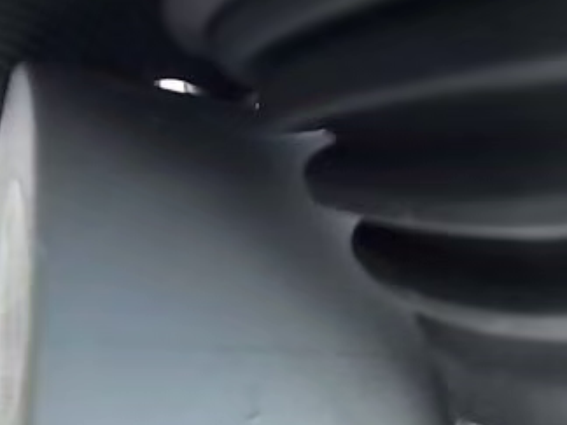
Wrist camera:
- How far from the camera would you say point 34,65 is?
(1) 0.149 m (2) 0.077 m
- 2
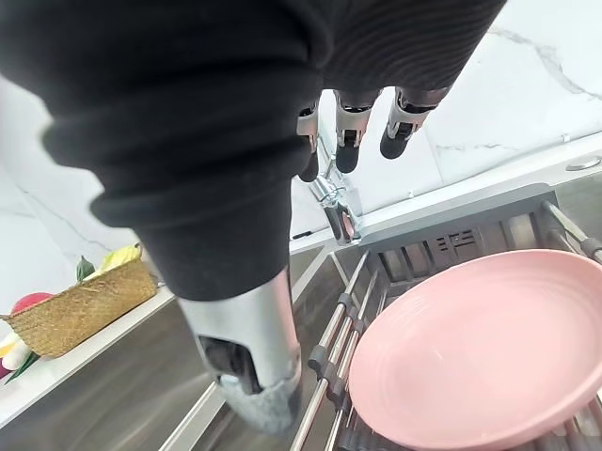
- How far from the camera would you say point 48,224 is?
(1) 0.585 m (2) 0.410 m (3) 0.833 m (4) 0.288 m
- 3
